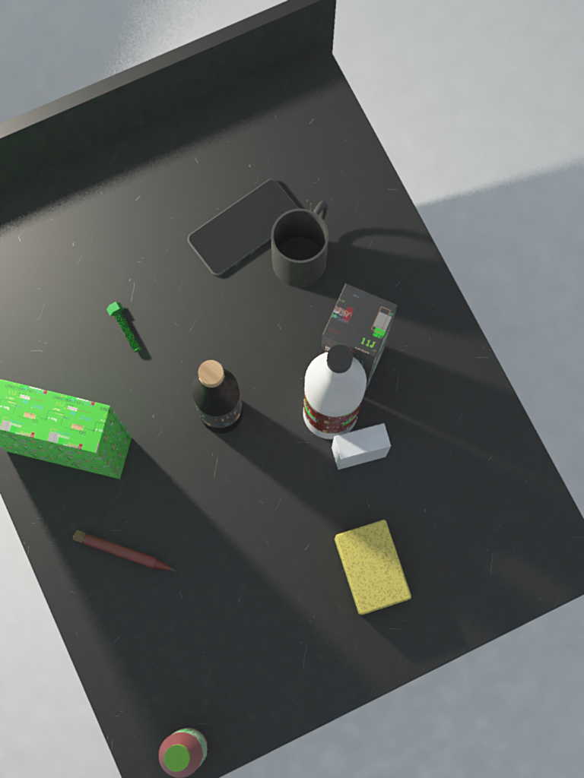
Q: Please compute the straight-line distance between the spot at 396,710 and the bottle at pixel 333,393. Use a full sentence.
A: In the real scene, the spot at 396,710 and the bottle at pixel 333,393 are separated by 1.16 metres, point to point.
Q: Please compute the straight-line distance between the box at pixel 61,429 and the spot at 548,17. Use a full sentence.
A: In the real scene, the box at pixel 61,429 and the spot at 548,17 are separated by 1.82 metres, point to point.
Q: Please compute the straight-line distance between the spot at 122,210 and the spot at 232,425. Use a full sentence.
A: In the real scene, the spot at 122,210 and the spot at 232,425 are separated by 0.37 metres, point to point.
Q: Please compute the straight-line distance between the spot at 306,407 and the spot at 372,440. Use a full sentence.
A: In the real scene, the spot at 306,407 and the spot at 372,440 are separated by 0.10 metres, point to point.
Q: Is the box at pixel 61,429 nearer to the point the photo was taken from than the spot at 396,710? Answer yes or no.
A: Yes.
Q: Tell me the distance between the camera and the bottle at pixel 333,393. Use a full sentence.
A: Relative to the camera, the bottle at pixel 333,393 sits at a depth of 1.40 metres.
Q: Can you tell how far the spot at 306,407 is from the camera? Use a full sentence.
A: The z-distance from the camera to the spot at 306,407 is 1.52 metres.
